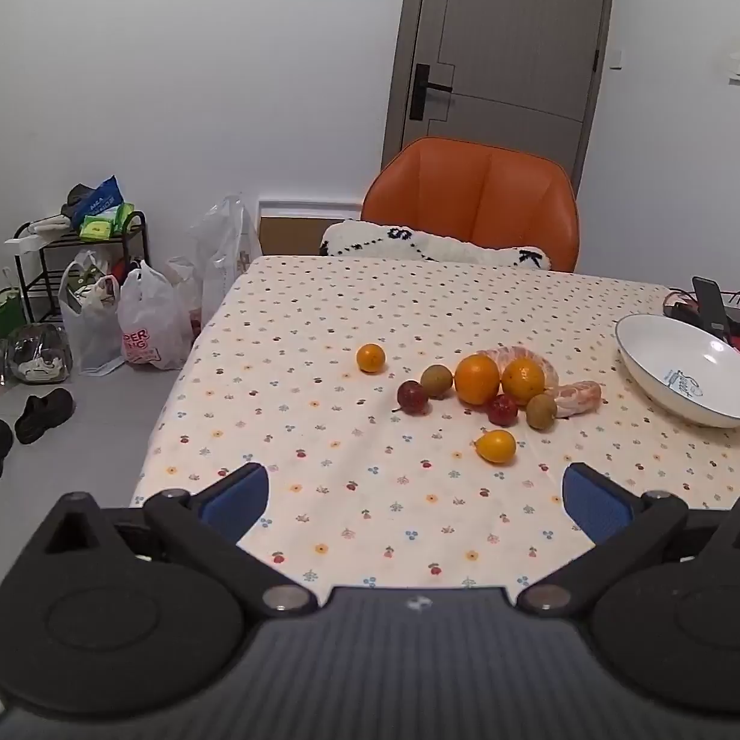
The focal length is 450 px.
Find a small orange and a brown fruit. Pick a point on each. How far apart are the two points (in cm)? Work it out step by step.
Small orange: pixel (478, 374), depth ≈ 36.1 cm
Brown fruit: pixel (541, 407), depth ≈ 35.6 cm
Gap across the image ≈ 5.9 cm
Depth gap = 36.1 - 35.6 = 0.5 cm
Total distance = √(gap across the image² + depth gap²) = √(5.9² + 0.5²) = 5.9 cm
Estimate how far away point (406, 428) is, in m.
0.345
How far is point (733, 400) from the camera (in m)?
0.425
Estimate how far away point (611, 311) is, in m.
0.602
